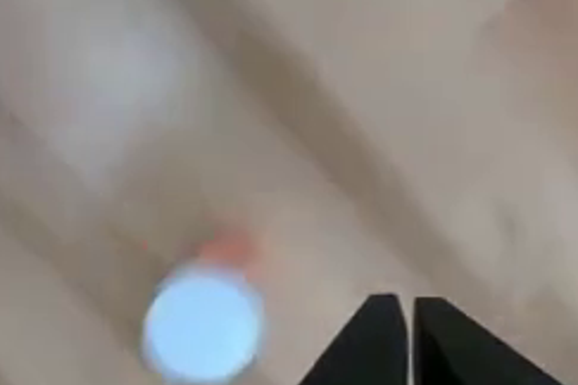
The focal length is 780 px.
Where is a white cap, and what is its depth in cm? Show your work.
Pixel: (200, 338)
Edges: (143, 326), (262, 326)
Apparent size = 262 - 143 = 119 px
Actual size: about 2.7 cm
Distance = focal length * actual size / apparent size = 780 * 2.7 / 119 = 17.7 cm
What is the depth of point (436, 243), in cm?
24.5
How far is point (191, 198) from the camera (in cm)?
23.8
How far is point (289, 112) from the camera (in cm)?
23.6
